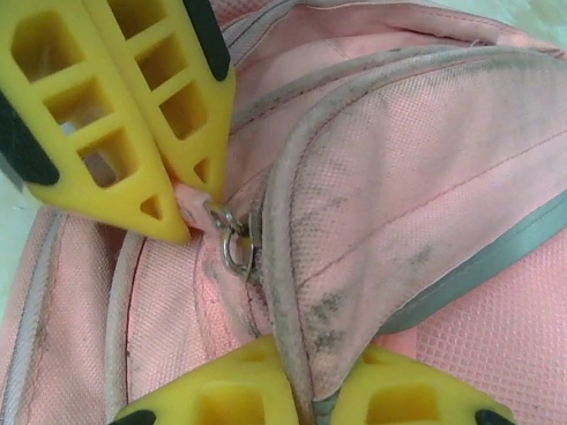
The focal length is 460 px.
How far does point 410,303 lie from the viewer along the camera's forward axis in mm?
104

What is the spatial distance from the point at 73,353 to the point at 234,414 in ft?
0.224

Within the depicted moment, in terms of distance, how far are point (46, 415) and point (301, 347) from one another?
0.261 feet

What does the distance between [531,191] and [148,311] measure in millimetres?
116

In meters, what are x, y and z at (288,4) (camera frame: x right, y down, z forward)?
(0.002, -0.068, 0.146)

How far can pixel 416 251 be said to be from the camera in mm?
105

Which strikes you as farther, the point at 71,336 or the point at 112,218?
the point at 71,336

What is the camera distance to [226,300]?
0.108m

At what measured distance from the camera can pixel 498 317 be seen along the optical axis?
120mm

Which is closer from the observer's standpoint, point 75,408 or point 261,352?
point 261,352

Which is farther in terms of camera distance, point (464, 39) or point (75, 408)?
point (464, 39)

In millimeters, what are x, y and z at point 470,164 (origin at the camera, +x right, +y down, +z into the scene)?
(52, -13, 124)

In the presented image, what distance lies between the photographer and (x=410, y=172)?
0.110 m

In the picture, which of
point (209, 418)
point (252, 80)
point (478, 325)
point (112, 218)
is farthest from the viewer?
point (252, 80)

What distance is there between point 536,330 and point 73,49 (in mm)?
130

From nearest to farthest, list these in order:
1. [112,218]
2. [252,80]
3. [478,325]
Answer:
1. [112,218]
2. [478,325]
3. [252,80]

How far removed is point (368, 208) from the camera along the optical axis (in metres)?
0.099

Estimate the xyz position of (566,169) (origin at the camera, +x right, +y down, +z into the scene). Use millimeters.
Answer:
(94, -14, 146)

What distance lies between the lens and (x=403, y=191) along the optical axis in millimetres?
108

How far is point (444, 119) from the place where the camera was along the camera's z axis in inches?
4.68

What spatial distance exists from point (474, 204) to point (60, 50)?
0.104 m

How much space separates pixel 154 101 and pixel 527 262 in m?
0.112

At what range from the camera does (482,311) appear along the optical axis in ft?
0.392
